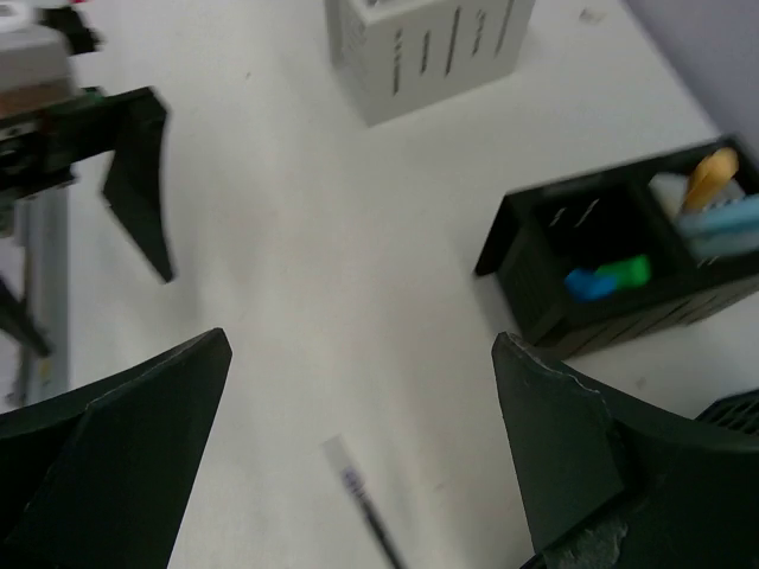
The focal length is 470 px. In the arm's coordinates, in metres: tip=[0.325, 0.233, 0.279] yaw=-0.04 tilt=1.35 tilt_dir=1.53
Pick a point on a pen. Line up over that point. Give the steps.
Pen: pixel (362, 504)
Going straight down, the gripper lands at: (361, 451)
Error right in the image ≈ 0.002 m
Error up in the image ≈ -0.040 m
Image right, in the arm's axes = (cos(yaw), sin(yaw)) = (cos(-0.04), sin(-0.04)) = (0.999, -0.040)
Image up, in the arm's axes = (-sin(yaw), cos(yaw)) = (0.040, 0.999)
Move = error right × image right + error up × image up = 0.002 × (0.999, -0.040) + (-0.040) × (0.040, 0.999) = (0.000, -0.040) m
New position = tip + move = (0.325, 0.233) + (0.000, -0.040) = (0.325, 0.193) m
Length of the move = √(0.000² + (-0.040)²) = 0.040 m
Lined up before moving (within 0.02 m)? 0.040 ≥ 0.02, so no
